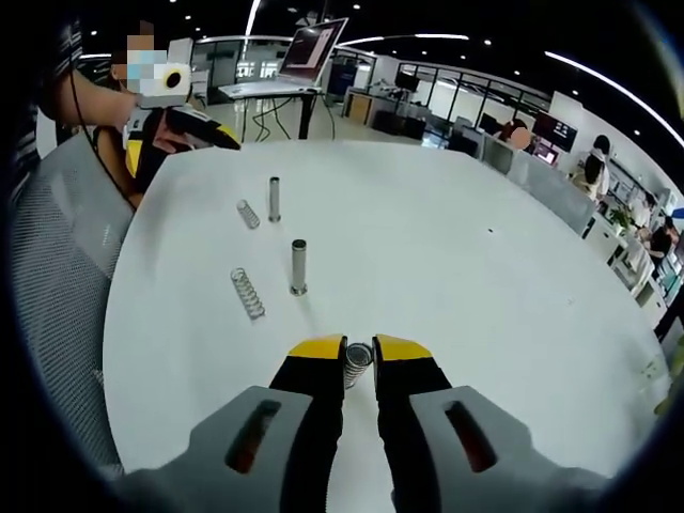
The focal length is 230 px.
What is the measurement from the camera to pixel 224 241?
9.36 inches

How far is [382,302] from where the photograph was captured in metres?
0.21

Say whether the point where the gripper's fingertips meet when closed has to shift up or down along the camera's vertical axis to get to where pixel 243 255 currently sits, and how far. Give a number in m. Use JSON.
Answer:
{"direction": "up", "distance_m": 0.050}

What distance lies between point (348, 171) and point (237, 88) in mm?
479

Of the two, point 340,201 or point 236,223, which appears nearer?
point 236,223

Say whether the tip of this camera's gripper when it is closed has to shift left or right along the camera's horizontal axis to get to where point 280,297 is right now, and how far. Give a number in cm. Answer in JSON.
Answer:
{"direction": "left", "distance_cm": 6.9}

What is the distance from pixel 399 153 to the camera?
0.68 metres

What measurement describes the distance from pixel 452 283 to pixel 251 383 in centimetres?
23.7

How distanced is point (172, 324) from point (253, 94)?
54.2 centimetres

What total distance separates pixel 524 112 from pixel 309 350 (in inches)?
228.21

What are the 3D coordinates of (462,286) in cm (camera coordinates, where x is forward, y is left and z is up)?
(25.2, -13.5, -5.1)

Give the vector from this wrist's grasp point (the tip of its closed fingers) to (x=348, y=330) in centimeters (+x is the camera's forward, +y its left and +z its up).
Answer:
(5.7, 0.6, -1.0)

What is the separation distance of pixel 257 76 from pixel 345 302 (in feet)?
17.78

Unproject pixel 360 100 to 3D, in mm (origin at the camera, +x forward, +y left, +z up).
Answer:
(4077, -190, 3037)

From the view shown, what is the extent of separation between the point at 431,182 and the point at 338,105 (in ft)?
16.77

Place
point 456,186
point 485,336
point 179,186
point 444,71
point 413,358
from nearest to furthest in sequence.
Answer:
1. point 413,358
2. point 485,336
3. point 179,186
4. point 456,186
5. point 444,71

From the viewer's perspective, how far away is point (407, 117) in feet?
13.61

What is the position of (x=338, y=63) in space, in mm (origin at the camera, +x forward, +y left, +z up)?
(4200, 325, 4420)

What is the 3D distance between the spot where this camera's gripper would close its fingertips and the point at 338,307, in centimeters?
7.7

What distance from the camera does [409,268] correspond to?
262mm

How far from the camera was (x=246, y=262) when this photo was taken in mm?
220

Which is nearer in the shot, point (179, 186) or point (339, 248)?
point (339, 248)

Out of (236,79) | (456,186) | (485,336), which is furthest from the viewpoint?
(236,79)

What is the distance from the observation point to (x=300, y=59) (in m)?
0.56

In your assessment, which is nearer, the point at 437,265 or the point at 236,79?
the point at 437,265

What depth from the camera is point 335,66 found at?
4.15 metres

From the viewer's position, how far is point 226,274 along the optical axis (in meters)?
0.20
